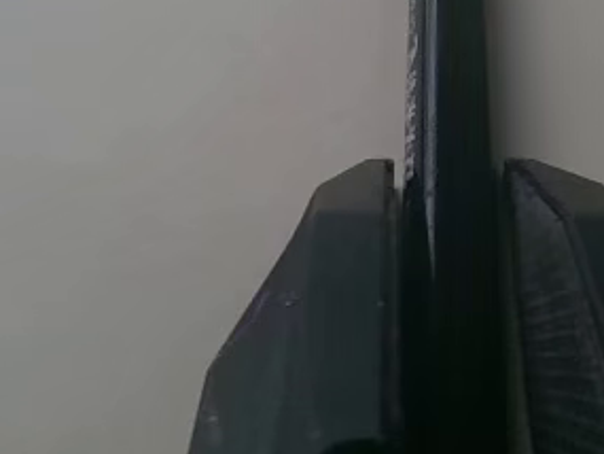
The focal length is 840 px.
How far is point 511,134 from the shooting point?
10.2 centimetres

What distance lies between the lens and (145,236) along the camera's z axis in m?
0.10

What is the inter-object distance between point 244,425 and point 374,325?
12 millimetres

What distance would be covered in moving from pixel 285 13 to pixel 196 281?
3.8cm

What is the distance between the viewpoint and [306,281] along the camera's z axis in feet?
0.24

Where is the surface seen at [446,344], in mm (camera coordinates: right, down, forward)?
(15, 12, 85)

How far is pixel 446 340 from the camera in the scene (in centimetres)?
8.5

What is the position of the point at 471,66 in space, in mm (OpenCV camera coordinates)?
(21, -19, 99)

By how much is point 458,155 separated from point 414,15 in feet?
0.07

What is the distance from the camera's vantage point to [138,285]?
100mm

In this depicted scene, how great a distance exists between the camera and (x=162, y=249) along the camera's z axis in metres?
0.10

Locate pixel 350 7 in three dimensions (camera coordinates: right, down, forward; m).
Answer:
(0.007, -0.030, 0.110)

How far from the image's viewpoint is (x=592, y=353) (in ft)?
0.21

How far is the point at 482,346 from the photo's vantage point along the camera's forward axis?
0.09m

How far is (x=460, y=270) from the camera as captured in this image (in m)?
0.09
